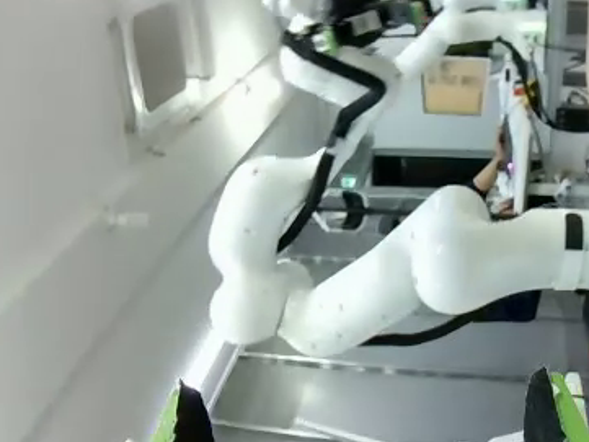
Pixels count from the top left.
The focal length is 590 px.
Operator: what's the real distance the surface at (x=7, y=426) to the surface at (x=222, y=15)
In m, please. Round it.
Robot: 2.7 m.
Operator: Estimate how far from the lens the surface at (x=136, y=83) is. In m, please. Round it.
Robot: 2.8 m.
Operator: Find the distance between the surface at (x=222, y=15) and the camera. In m, please. Round it.
Robot: 3.6 m.
Operator: Would you say the surface at (x=397, y=403) lies more than 2 m from where the camera is?
Robot: Yes.
Operator: Which of the surface at (x=305, y=322) and the surface at (x=7, y=426) is the camera farther from?
Robot: The surface at (x=7, y=426).
Operator: Determine the additional camera distance of the surface at (x=183, y=261) over the surface at (x=64, y=313). In m, please. Round it.
Robot: 1.0 m.
